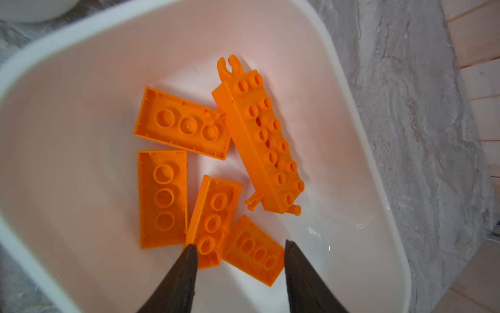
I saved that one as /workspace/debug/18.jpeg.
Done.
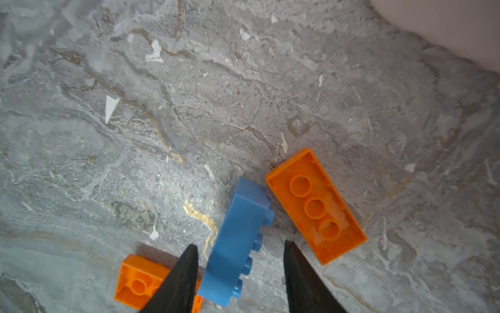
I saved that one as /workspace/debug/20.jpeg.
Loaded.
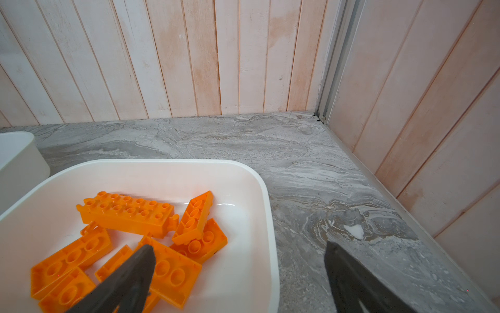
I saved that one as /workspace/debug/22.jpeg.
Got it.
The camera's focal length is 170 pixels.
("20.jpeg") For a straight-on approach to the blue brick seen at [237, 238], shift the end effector 0.1 cm to the right and 0.5 cm up.
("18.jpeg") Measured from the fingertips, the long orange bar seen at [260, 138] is 6.8 cm away.
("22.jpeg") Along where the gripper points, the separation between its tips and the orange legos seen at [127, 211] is 8.7 cm.
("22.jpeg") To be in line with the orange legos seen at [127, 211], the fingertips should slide 12.2 cm to the left.
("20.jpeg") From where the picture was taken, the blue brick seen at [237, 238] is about 9.6 cm away.
